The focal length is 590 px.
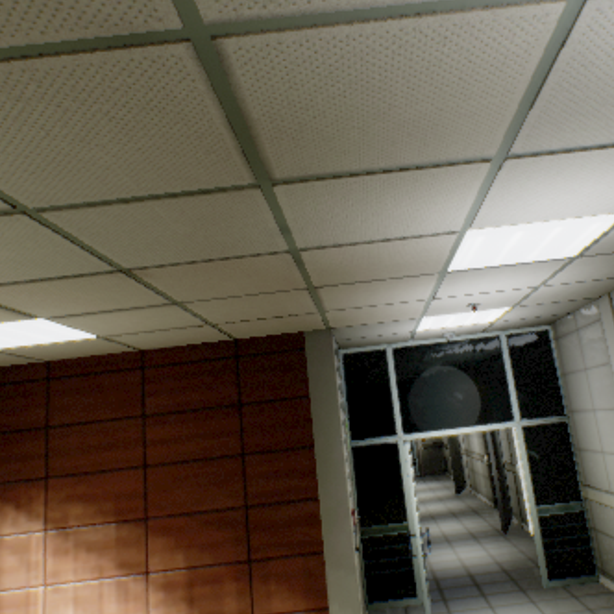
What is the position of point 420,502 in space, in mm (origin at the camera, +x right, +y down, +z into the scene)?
(3184, 5299, 16385)

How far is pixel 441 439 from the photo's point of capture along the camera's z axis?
2317cm

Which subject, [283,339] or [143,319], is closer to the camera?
[143,319]

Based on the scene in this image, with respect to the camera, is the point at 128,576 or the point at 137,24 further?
the point at 128,576

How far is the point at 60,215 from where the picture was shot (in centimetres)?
266

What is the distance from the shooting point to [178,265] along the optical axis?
3562 millimetres

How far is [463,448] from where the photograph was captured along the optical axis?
17.5 metres

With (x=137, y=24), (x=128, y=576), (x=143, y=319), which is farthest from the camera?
(x=128, y=576)

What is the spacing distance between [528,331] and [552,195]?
559cm

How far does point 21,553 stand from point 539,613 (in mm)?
5508

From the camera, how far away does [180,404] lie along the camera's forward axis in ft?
21.1

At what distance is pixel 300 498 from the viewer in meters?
6.12

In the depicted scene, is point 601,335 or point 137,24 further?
point 601,335

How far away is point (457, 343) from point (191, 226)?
235 inches

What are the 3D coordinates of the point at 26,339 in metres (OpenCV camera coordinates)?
(-2.36, 0.25, 5.34)

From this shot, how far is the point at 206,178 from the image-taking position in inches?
94.1

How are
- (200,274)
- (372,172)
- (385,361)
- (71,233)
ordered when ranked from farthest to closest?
(385,361) > (200,274) > (71,233) > (372,172)

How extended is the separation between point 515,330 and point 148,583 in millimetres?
5392

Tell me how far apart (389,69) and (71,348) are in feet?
16.7

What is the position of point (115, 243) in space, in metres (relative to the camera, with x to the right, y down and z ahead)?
(-0.95, -0.33, 3.08)

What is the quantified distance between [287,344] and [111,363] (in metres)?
1.88

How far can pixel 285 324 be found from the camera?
5886 millimetres

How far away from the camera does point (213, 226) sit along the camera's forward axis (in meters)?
2.95
